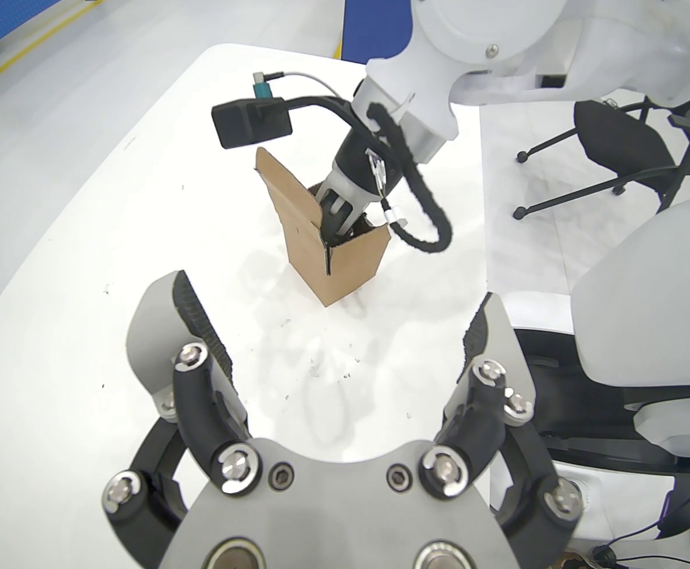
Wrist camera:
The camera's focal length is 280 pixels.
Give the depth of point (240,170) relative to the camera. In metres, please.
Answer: about 0.419 m
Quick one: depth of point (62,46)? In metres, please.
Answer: about 1.756 m
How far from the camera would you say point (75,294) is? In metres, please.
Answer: about 0.309 m
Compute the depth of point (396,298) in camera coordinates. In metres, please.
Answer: about 0.346 m
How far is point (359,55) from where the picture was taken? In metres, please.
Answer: about 1.300 m
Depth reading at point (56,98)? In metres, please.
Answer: about 1.494 m
